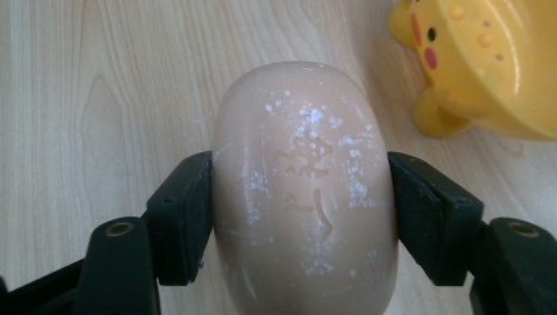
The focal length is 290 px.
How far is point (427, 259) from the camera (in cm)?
7.4
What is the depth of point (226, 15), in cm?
17.4
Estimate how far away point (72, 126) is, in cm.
15.4
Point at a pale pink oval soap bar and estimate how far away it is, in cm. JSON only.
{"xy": [304, 206], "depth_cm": 7.5}
